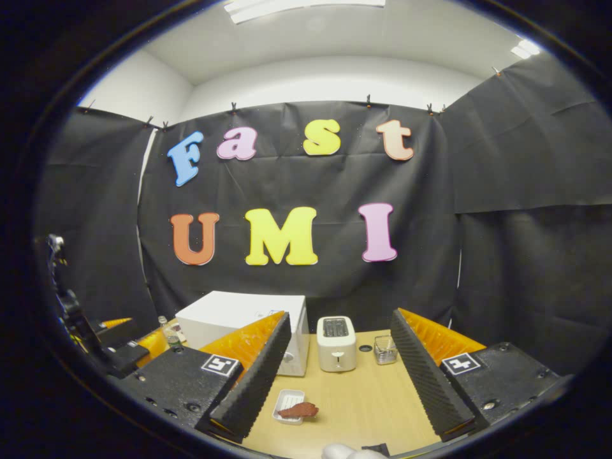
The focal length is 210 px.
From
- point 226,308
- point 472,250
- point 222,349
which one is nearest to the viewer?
point 222,349

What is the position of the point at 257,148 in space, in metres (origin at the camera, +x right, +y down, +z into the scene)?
(-0.281, -0.508, 1.051)

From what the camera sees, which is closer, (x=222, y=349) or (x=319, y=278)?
(x=222, y=349)

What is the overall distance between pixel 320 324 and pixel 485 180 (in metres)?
1.049

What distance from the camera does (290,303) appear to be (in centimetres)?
71.0

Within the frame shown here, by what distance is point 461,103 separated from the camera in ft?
2.311

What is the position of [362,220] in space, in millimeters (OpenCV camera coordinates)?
(280, -50, 997)

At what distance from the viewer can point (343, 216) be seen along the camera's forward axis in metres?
1.013

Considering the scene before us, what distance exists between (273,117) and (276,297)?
3.633ft

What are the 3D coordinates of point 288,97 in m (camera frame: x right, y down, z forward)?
(-0.150, -0.972, 1.075)

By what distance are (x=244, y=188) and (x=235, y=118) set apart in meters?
0.540

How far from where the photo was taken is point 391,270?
0.960 m

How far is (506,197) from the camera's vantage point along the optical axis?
0.548 metres

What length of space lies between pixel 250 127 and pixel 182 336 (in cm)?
131.2

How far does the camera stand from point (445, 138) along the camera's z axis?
3.082 feet

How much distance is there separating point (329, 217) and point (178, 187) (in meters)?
0.929

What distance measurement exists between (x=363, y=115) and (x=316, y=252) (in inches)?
37.76

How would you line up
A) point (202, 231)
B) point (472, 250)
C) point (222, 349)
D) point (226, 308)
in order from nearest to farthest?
point (222, 349), point (226, 308), point (472, 250), point (202, 231)

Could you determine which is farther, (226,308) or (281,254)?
(281,254)

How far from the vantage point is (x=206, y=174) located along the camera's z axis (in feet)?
3.453

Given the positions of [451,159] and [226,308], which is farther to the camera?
[451,159]

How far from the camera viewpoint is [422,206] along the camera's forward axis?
966mm

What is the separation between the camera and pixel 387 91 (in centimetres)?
103.6
